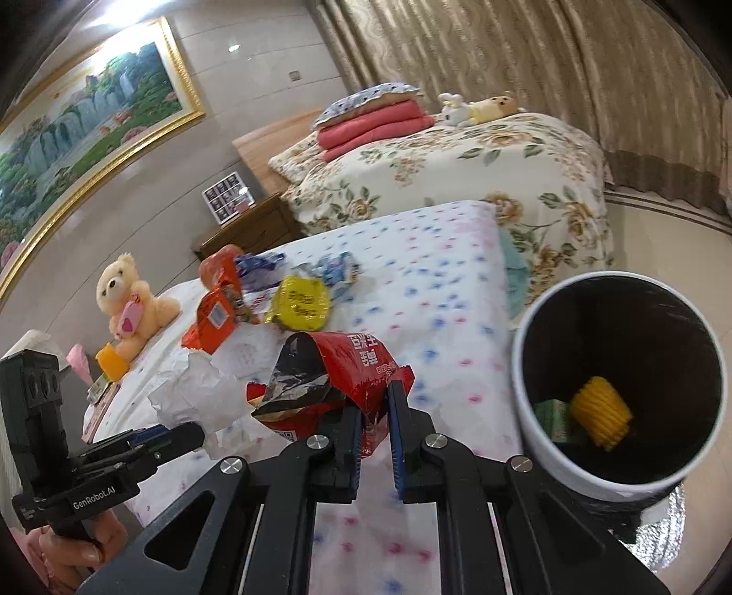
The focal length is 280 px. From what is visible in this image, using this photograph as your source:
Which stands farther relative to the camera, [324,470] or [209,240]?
[209,240]

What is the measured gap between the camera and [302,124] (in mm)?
1586

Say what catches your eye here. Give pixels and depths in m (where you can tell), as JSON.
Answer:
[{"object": "bin", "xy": [549, 439]}, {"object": "red packet", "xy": [330, 380], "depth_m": 0.097}]

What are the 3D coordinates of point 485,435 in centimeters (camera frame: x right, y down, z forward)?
(6.3, 6.8, 13.7)

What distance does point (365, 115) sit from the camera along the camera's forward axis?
3.753 feet

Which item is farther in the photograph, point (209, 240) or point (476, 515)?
point (209, 240)

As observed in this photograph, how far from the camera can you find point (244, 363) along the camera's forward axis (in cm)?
24.2

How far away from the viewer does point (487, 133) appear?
2.376 feet

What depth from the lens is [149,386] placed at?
32.2 centimetres

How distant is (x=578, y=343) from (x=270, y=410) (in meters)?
0.285

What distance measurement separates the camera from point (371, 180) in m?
1.022

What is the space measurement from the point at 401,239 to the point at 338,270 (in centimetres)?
11.1

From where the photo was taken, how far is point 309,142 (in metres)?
1.551

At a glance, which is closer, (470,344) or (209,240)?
(470,344)

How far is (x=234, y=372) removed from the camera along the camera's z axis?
24.5cm

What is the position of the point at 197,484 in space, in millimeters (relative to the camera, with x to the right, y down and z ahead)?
(-47, 45, 54)

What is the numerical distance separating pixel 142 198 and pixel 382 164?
53.99 inches

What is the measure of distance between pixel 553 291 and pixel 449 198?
708mm
